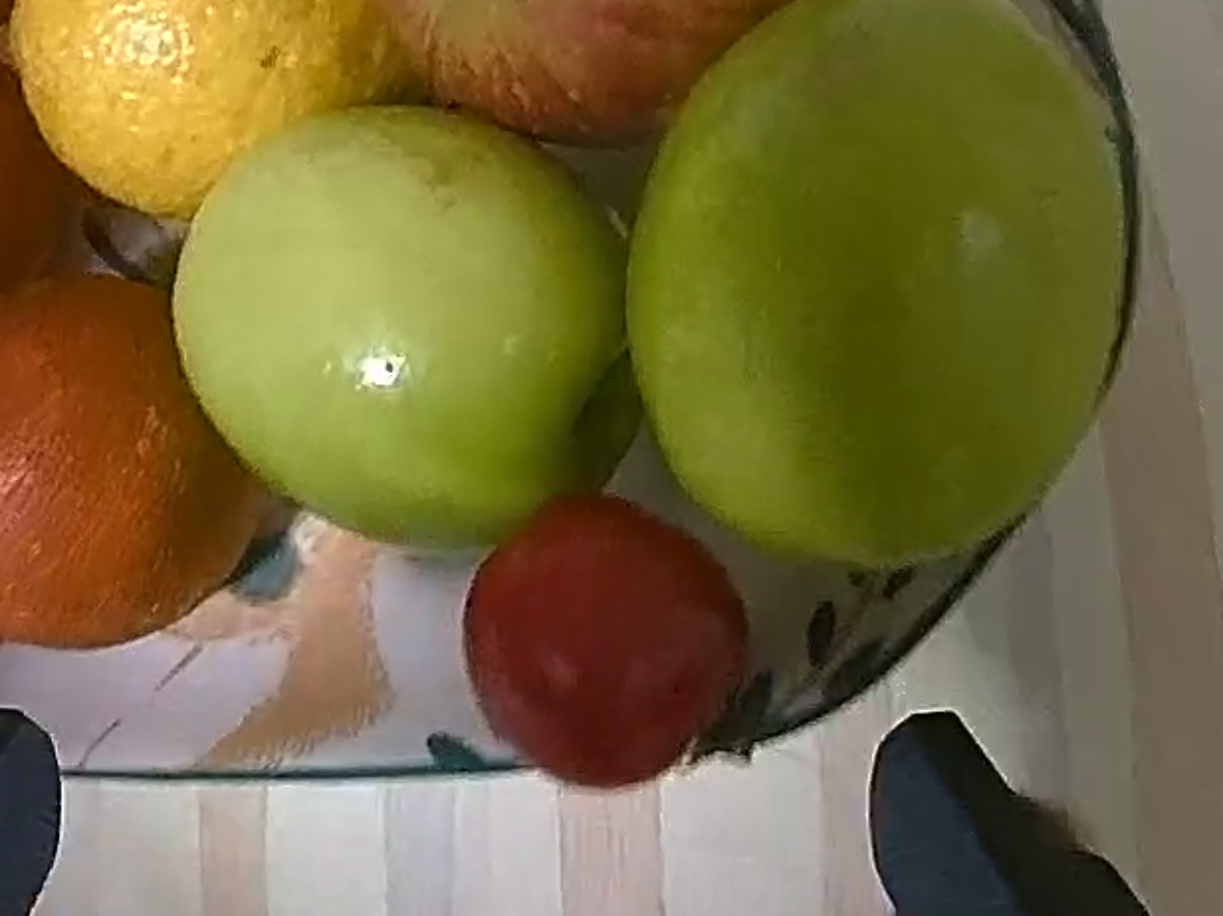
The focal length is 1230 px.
If a sheet were pulled sideways across the picture so it covered the small red fruit seen at (601, 641) before the yellow lemon, which side would it come from, left or right?
Answer: Right
If the small red fruit seen at (601, 641) tows the yellow lemon behind it, which way is the pair heading in the image, right or left?
Answer: Right
